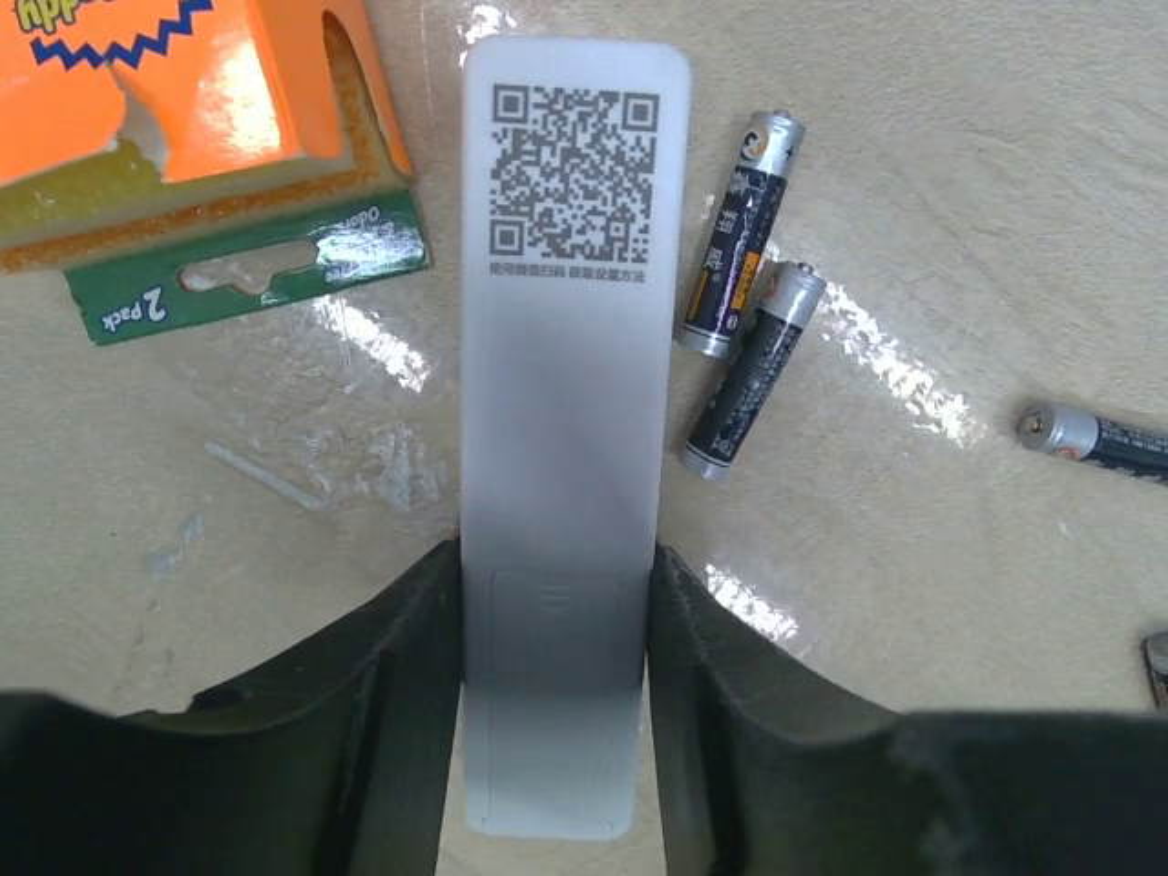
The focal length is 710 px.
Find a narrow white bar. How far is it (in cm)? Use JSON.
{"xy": [566, 329], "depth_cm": 11.6}
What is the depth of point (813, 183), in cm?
13.0
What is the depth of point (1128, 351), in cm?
13.9
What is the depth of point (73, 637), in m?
0.157
